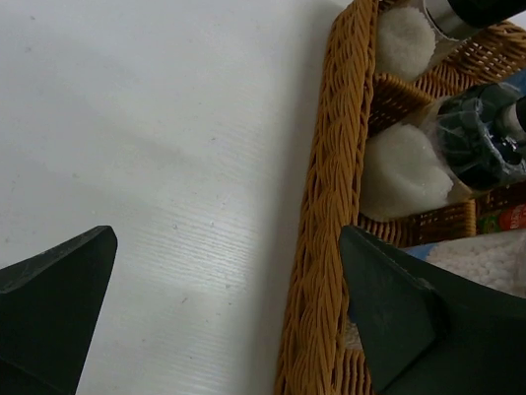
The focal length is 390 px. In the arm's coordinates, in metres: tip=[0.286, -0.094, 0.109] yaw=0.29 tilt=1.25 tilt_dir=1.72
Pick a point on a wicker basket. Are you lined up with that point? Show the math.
Wicker basket: at (322, 381)
Where the gripper would land, going straight down: (167, 269)
Error right in the picture ≈ 0.067 m
Error up in the picture ≈ -0.059 m
Picture right, in the arm's axes = (cos(yaw), sin(yaw)) = (cos(0.29), sin(0.29)) = (0.958, 0.286)
Picture up, in the arm's axes = (-sin(yaw), cos(yaw)) = (-0.286, 0.958)
Move = error right * picture right + error up * picture up = 0.067 * (0.958, 0.286) + (-0.059) * (-0.286, 0.958) = (0.081, -0.037) m
Goal = tip + move = (0.286, -0.094) + (0.081, -0.037) = (0.367, -0.131) m
Length of the move = sqrt(0.081^2 + (-0.037)^2) = 0.089 m
Lined up (within 0.02 m)? 0.089 >= 0.02, so no
